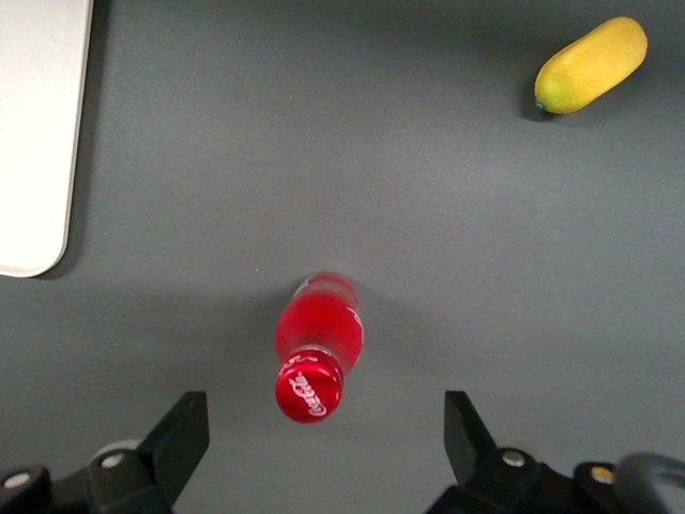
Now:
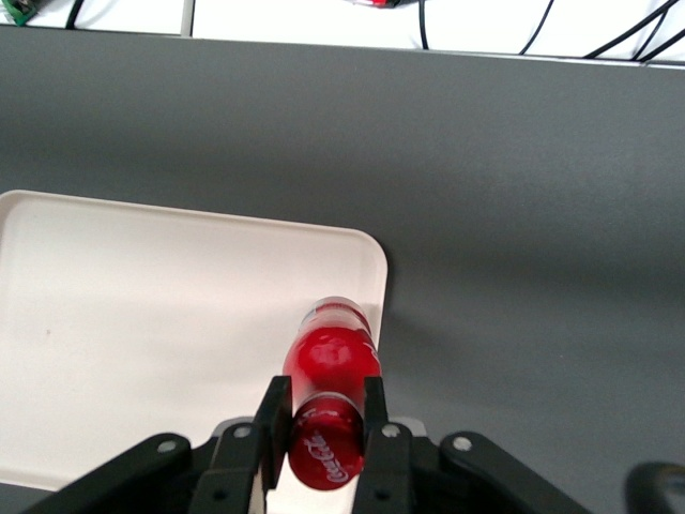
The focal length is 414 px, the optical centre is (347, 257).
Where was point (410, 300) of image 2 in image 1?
[127, 25]
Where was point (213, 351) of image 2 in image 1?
out of view
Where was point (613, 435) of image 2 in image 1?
[340, 184]
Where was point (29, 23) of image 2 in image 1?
out of view
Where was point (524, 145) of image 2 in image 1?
out of view
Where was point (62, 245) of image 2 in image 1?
out of view
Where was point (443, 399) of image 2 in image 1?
[162, 140]
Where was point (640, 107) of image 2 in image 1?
out of view
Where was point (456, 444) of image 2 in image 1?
on the gripper
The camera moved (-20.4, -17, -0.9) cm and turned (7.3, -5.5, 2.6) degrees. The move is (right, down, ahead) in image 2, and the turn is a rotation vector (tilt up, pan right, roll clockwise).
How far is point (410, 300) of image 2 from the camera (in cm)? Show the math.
Match in image 1: (127, 25)
Lens distortion: small
With the camera's turn undone = (127, 25) rotated by (-7.3, 5.5, -2.6) degrees = (178, 106)
Parallax in x = 178 - 410 = -232 px
Pixels from centre = 178 - 347 = -169 px
Depth = (focal length * move right - pixels from centre * move ahead) / parallax = (414 * (-20.4) - (-169) * (-0.9)) / (-232) = (-8445.6 - 152.1) / (-232) = -8597.7 / (-232) = 37.1 cm
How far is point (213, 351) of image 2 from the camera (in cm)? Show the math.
Match in image 1: out of view, so can't triangulate
Depth: about 37.4 cm
